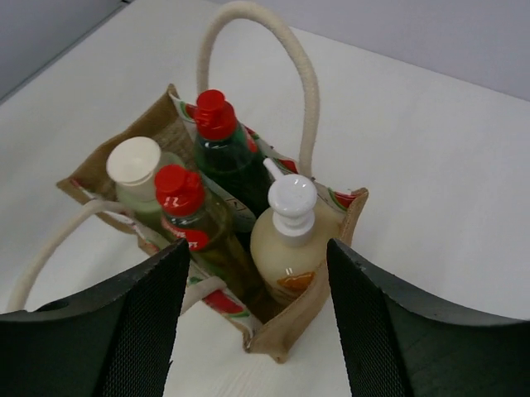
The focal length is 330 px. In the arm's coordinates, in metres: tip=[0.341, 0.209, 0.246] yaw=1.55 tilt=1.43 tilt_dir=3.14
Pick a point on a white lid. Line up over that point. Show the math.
White lid: at (293, 194)
Where the gripper would land: (282, 333)
Gap right in the image ≈ 0.018 m
Gap up in the image ≈ 0.049 m
Image right, in the arm's axes = (cos(yaw), sin(yaw)) = (cos(1.55), sin(1.55)) = (0.021, 1.000)
Image up, in the arm's axes = (-sin(yaw), cos(yaw)) = (-1.000, 0.021)
Move = gap right · image right + gap up · image up = 0.018 · (0.021, 1.000) + 0.049 · (-1.000, 0.021) = (-0.049, 0.019) m
Target = tip + move = (0.341, 0.209) + (-0.049, 0.019) = (0.292, 0.228) m
Length of the move = √((-0.049)² + 0.019²) = 0.053 m
Lined up already (within 0.02 m)? 0.053 ≥ 0.02, so no
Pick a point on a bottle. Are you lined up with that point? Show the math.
Bottle: at (293, 231)
Where the gripper would land: (282, 333)
Gap right in the image ≈ 0.017 m
Gap up in the image ≈ 0.040 m
Image right, in the arm's axes = (cos(yaw), sin(yaw)) = (cos(1.55), sin(1.55)) = (0.021, 1.000)
Image up, in the arm's axes = (-sin(yaw), cos(yaw)) = (-1.000, 0.021)
Move = gap right · image right + gap up · image up = 0.017 · (0.021, 1.000) + 0.040 · (-1.000, 0.021) = (-0.040, 0.018) m
Target = tip + move = (0.341, 0.209) + (-0.040, 0.018) = (0.301, 0.227) m
Length of the move = √((-0.040)² + 0.018²) = 0.044 m
Lined up (within 0.02 m)? 0.044 ≥ 0.02, so no
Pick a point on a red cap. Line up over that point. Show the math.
Red cap: at (179, 188)
Where the gripper would land: (282, 333)
Gap right in the image ≈ -0.050 m
Gap up in the image ≈ 0.048 m
Image right, in the arm's axes = (cos(yaw), sin(yaw)) = (cos(1.55), sin(1.55)) = (0.021, 1.000)
Image up, in the arm's axes = (-sin(yaw), cos(yaw)) = (-1.000, 0.021)
Move = gap right · image right + gap up · image up = -0.050 · (0.021, 1.000) + 0.048 · (-1.000, 0.021) = (-0.049, -0.049) m
Target = tip + move = (0.341, 0.209) + (-0.049, -0.049) = (0.292, 0.160) m
Length of the move = √((-0.049)² + (-0.049)²) = 0.069 m
Lined up already (within 0.02 m)? 0.069 ≥ 0.02, so no
